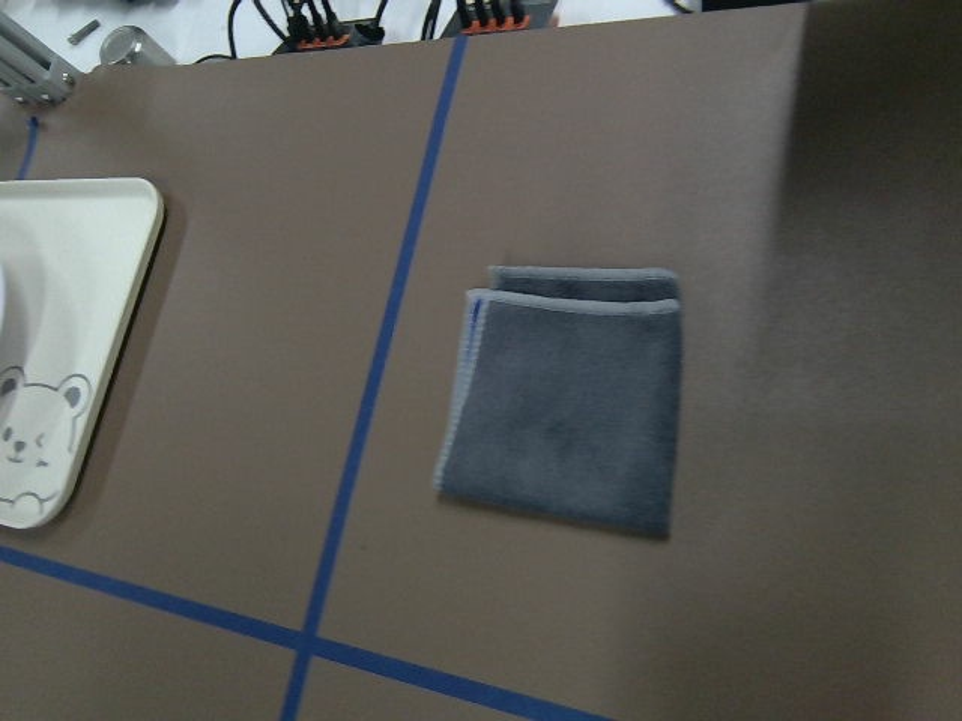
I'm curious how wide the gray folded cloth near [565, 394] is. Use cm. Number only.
12.1
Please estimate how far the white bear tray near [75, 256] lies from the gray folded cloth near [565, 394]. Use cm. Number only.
41.7
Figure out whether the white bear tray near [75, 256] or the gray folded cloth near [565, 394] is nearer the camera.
gray folded cloth
